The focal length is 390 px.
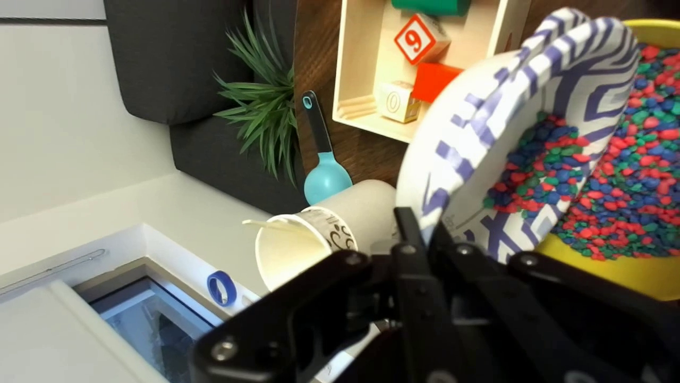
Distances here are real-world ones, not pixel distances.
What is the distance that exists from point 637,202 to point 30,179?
144.2 centimetres

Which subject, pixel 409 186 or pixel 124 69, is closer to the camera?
pixel 409 186

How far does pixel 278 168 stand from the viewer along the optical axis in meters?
1.180

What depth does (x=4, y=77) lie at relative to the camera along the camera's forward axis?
1036mm

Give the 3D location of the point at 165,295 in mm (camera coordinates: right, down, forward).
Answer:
(-575, 331, 1263)

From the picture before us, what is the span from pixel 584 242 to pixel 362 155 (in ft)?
0.740

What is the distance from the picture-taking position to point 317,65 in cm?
43.2

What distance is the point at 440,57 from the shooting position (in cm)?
34.4

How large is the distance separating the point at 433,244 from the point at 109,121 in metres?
1.426

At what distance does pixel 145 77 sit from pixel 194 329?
77.8cm

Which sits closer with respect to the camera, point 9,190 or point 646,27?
point 646,27

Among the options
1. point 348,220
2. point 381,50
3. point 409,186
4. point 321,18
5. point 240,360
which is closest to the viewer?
point 240,360

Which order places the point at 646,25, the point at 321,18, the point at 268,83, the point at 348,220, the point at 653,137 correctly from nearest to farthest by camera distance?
the point at 646,25 → the point at 653,137 → the point at 348,220 → the point at 321,18 → the point at 268,83

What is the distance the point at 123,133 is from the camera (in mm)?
1345

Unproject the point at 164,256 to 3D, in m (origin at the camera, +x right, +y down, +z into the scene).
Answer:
(-0.563, 0.198, 1.228)

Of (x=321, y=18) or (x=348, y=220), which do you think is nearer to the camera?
(x=348, y=220)

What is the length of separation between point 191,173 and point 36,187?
47.1 centimetres

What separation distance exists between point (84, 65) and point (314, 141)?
3.556ft

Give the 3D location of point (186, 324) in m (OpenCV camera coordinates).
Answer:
(-0.487, 0.408, 1.210)

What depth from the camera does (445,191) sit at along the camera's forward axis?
140mm

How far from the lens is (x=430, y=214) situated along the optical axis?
0.146 m

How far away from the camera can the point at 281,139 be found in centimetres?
111.1

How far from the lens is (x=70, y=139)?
3.982ft
